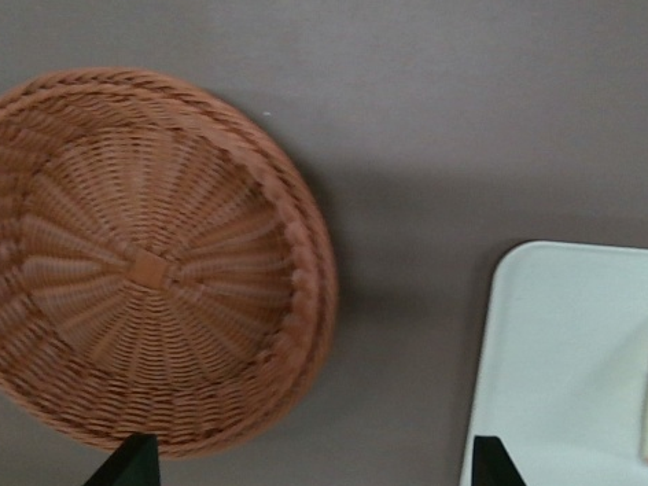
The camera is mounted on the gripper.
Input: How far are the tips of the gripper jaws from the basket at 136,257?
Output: 30.6 cm
